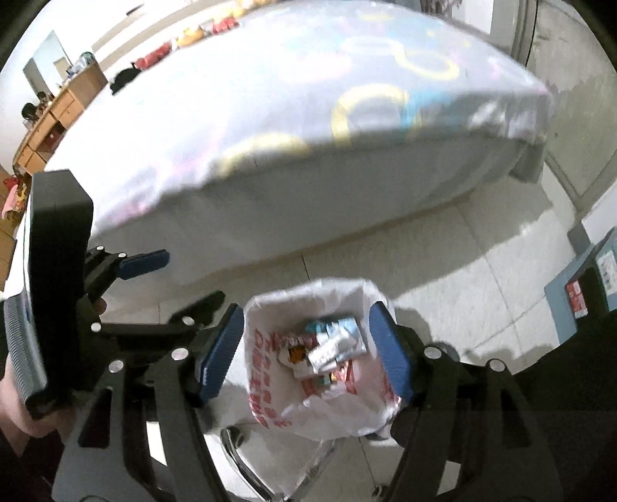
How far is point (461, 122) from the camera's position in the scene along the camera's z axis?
219 millimetres

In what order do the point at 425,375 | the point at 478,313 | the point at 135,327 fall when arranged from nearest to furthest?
1. the point at 425,375
2. the point at 135,327
3. the point at 478,313

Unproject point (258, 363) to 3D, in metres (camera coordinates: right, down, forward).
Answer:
(-0.082, 0.187, 0.349)

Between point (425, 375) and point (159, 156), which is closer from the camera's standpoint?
point (425, 375)

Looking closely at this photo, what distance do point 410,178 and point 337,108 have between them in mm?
175

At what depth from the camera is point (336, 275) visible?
1.944 feet

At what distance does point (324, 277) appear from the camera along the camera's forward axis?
596 mm

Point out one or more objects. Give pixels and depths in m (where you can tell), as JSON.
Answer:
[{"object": "wooden desk", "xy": [50, 119]}, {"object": "white patterned sheet", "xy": [292, 115], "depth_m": 0.205}, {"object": "blue-grey box", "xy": [590, 278]}]

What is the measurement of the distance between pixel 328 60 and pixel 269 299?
1.193 ft

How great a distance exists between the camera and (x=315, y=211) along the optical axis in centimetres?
33.2

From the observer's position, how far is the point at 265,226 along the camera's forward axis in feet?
1.07

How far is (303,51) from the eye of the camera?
28.2 centimetres

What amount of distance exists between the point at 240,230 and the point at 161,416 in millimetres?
288

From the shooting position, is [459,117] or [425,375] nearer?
[425,375]

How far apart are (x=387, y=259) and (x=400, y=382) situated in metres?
0.54

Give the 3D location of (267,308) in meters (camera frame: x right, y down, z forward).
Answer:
(-0.067, 0.099, 0.380)

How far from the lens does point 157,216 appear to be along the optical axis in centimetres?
22.5

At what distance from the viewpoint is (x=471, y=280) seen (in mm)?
520
